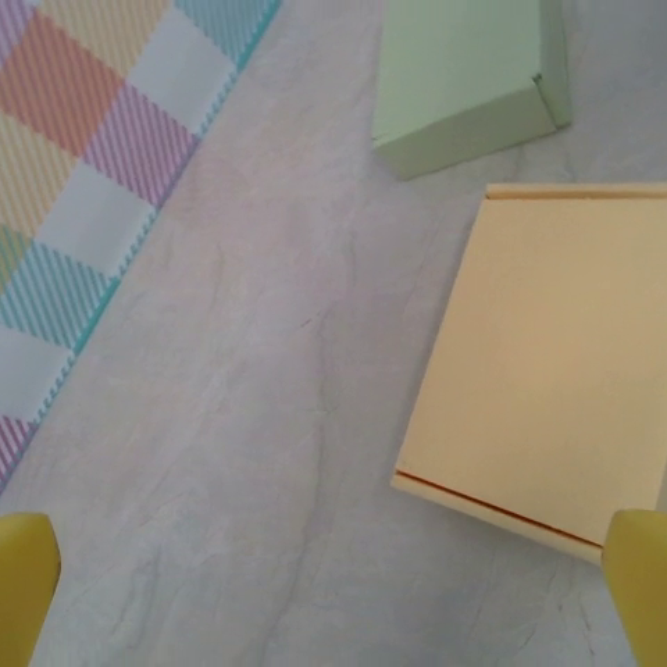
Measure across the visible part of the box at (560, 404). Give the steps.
True span: about 15.0 cm
Edges: (520, 533), (631, 185)
Apparent span = sqrt((631 - 520)^2 + (533 - 185)^2) = 365 px
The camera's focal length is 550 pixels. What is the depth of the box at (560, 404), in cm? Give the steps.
Depth = focal length * true span / apparent span = 550 * 15.0 / 365 = 22.6 cm
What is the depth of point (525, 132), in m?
0.31
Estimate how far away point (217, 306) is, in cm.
43.7
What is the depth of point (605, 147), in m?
0.29
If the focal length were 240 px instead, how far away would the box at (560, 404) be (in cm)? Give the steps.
Depth = focal length * true span / apparent span = 240 * 15.0 / 365 = 9.9 cm
